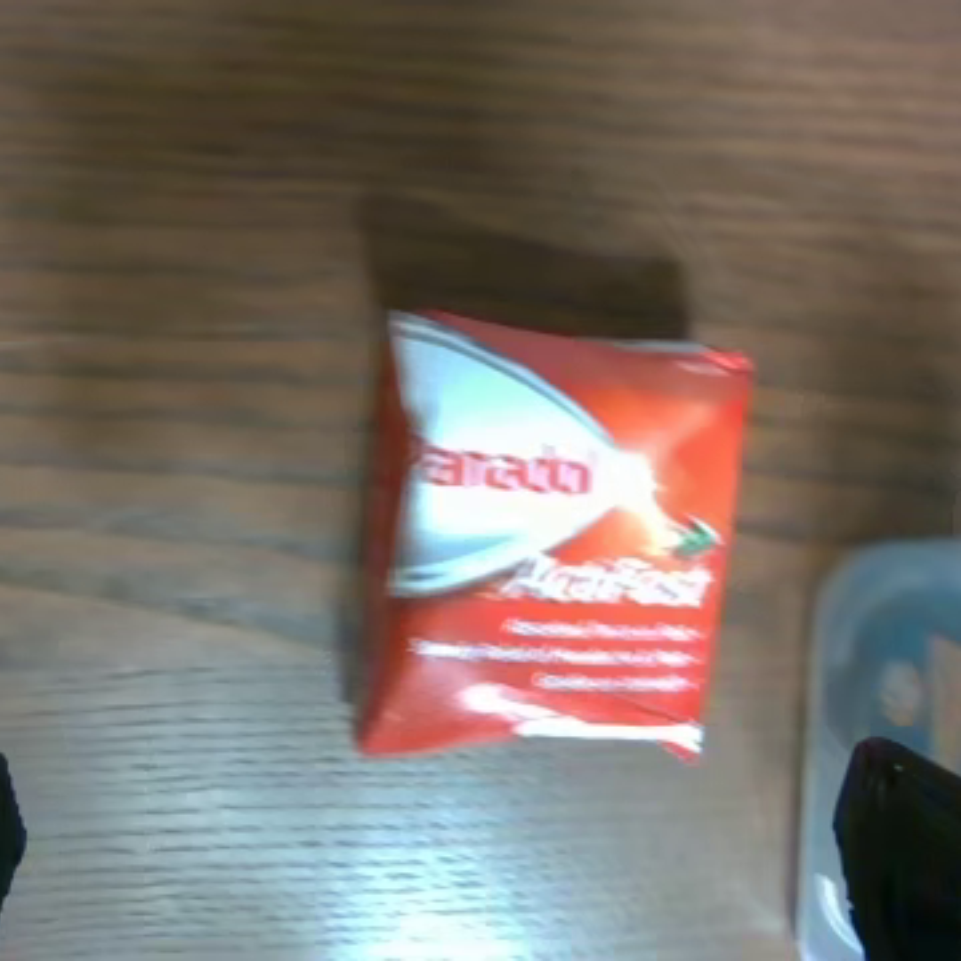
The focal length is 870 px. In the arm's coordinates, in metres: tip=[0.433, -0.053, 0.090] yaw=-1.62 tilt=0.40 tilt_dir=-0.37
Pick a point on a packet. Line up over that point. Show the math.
Packet: pixel (548, 537)
Where the gripper would land: (342, 600)
Offset right in the image ≈ 0.035 m
Offset up in the image ≈ 0.020 m
Image right, in the arm's axes = (cos(yaw), sin(yaw)) = (cos(-1.62), sin(-1.62)) = (-0.049, -0.999)
Image up, in the arm's axes = (-sin(yaw), cos(yaw)) = (0.999, -0.049)
Move = offset right * image right + offset up * image up = 0.035 * (-0.049, -0.999) + 0.020 * (0.999, -0.049) = (0.018, -0.036) m
Goal = tip + move = (0.433, -0.053) + (0.018, -0.036) = (0.451, -0.089) m
Length of the move = sqrt(0.018^2 + (-0.036)^2) = 0.040 m
Lined up before moving (within 0.02 m)? 0.040 >= 0.02, so no
